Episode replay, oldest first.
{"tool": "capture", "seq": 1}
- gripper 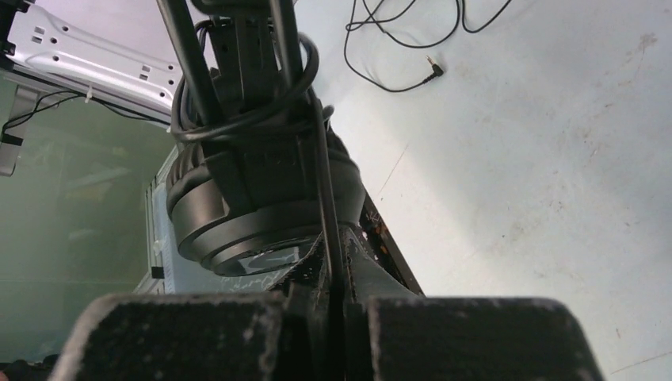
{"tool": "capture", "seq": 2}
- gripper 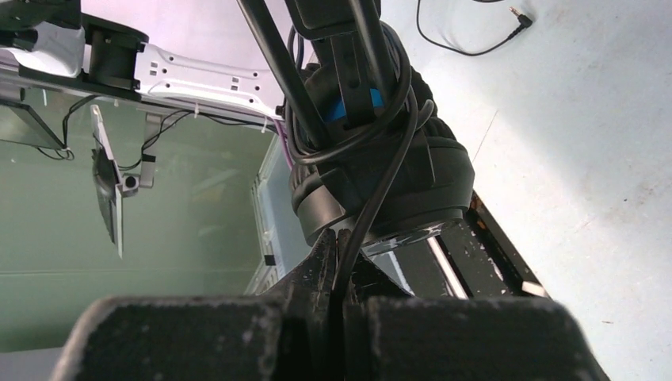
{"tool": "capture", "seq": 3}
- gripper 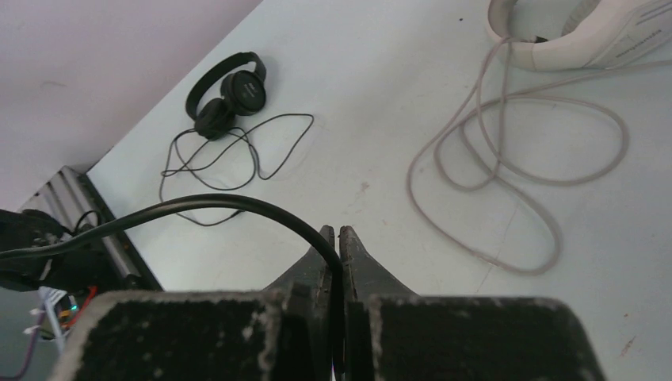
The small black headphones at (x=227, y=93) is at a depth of 516 mm.
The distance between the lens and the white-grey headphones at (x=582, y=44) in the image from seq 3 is 348 mm.
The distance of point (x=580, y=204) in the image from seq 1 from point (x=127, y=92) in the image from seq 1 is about 484 mm.
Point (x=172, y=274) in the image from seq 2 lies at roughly 1567 mm from the camera.
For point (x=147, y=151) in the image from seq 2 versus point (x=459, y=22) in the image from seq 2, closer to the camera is point (x=459, y=22) in the image from seq 2.
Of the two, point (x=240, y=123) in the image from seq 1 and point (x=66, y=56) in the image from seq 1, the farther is point (x=66, y=56) in the image from seq 1.
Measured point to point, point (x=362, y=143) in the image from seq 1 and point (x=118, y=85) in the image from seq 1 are 299 mm apart.
